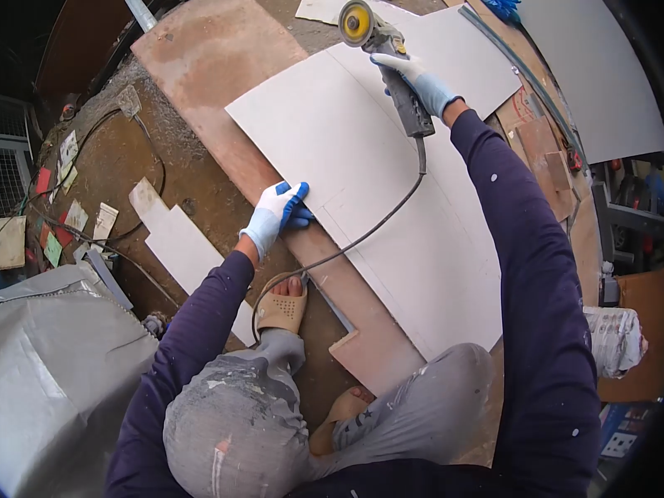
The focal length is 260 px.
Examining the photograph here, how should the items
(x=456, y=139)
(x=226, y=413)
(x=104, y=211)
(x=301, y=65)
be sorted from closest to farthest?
(x=226, y=413), (x=456, y=139), (x=301, y=65), (x=104, y=211)

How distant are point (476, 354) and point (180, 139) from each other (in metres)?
0.808

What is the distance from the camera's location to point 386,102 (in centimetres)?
50.2

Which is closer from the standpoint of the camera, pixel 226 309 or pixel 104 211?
pixel 226 309

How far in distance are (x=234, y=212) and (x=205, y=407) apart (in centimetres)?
50.7

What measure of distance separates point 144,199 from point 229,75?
0.388m

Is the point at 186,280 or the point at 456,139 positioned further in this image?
the point at 186,280

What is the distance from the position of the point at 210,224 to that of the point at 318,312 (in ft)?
1.151

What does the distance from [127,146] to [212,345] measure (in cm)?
63.1

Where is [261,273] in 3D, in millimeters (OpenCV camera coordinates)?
(-174, 61, 612)

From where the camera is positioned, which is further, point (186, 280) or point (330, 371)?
point (330, 371)

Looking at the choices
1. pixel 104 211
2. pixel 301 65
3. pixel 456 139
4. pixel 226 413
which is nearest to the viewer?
pixel 226 413

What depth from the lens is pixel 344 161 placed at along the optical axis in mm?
491

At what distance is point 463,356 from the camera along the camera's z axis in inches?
14.45

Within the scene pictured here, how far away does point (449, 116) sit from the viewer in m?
0.312

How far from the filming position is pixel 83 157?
0.485m

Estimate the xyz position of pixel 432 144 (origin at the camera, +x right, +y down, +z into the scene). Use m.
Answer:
(0.255, -0.256, 0.561)

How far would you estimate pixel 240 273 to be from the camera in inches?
13.94

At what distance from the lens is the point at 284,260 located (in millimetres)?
618

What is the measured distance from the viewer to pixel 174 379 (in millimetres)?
218

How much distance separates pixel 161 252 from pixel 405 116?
64.9 cm

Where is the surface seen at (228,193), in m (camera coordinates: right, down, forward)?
(-0.250, -0.135, 0.575)

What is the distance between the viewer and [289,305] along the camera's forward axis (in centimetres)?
58.6
